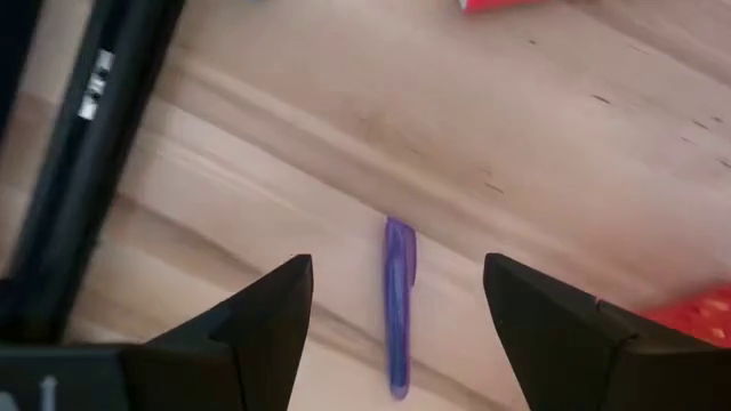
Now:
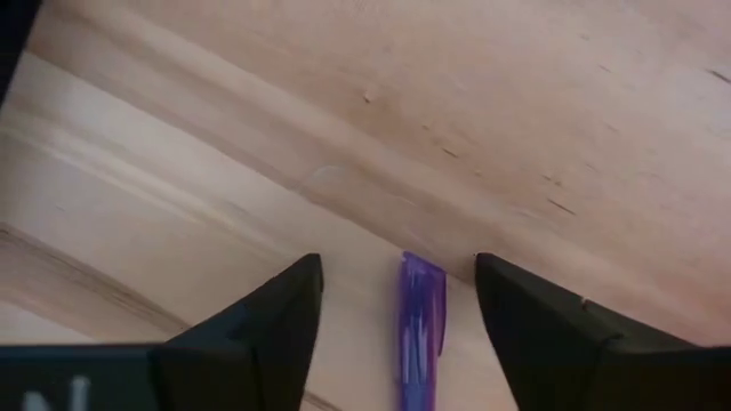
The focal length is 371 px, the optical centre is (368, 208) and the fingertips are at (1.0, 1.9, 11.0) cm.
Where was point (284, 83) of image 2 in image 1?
[311, 110]
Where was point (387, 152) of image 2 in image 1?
[376, 152]
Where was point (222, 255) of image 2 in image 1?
[272, 219]
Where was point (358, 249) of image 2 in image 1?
[357, 215]
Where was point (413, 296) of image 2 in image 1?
[393, 247]
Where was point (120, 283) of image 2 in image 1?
[207, 237]
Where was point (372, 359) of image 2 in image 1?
[367, 287]
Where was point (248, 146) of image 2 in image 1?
[287, 150]
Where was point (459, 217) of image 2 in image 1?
[424, 195]
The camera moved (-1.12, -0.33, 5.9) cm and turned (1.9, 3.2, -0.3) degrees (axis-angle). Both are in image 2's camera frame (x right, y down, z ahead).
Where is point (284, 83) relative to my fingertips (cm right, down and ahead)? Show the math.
Same point in image 1: (311, 110)
Lens distortion: small
Corrected for the turn = (311, 110) rotated by (-1.9, -3.2, 0.3) degrees = (291, 122)
Shift in y = 122 - 83 = 39 px
Pixels from centre = 122 - 208 = -86 px
Depth = (focal length × move down - pixels from centre × move ahead) / shift = (371 × (-0.33) - (-86) × 5.9) / 39 = (-122.43 - (-507.4)) / 39 = 384.97 / 39 = 9.9 cm
Right of the camera = (x - centre x) × depth / focal length = (284 - 368) × 9.9 / 371 = -2.2 cm
Down from the camera = (y - centre y) × depth / focal length = (83 - 208) × 9.9 / 371 = -3.3 cm
From the fingertips = (right, down, depth) - fingertips = (-2.2, -3.3, 9.9) - (1.0, 1.9, 11.0) = (-3.2, -5.2, -1.1) cm
Is that point where the fingertips would close? no
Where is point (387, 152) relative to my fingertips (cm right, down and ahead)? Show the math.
Same point in image 1: (376, 152)
Lens distortion: small
Corrected for the turn = (376, 152) rotated by (-1.9, -3.2, 0.3) degrees = (356, 164)
Shift in x = 356 - 387 = -31 px
Pixels from centre = 356 - 368 = -12 px
Depth = (focal length × move right - pixels from centre × move ahead) / shift = (371 × (-1.12) - (-12) × 5.9) / (-31) = (-415.52 - (-70.8)) / (-31) = -344.72 / (-31) = 11.1 cm
Right of the camera = (x - centre x) × depth / focal length = (387 - 368) × 11.1 / 371 = 0.6 cm
Down from the camera = (y - centre y) × depth / focal length = (152 - 208) × 11.1 / 371 = -1.7 cm
From the fingertips = (right, down, depth) - fingertips = (0.6, -1.7, 11.1) - (1.0, 1.9, 11.0) = (-0.4, -3.6, 0.1) cm
Is that point where the fingertips would close? no
